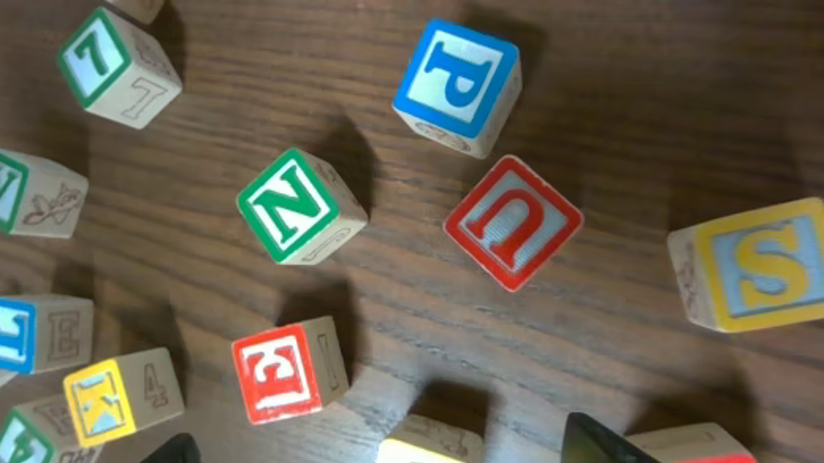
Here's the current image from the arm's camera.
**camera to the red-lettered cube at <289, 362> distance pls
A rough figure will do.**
About 7 in.

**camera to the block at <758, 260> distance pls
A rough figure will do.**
About 5 in.

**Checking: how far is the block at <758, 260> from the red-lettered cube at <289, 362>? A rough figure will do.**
About 5 in.

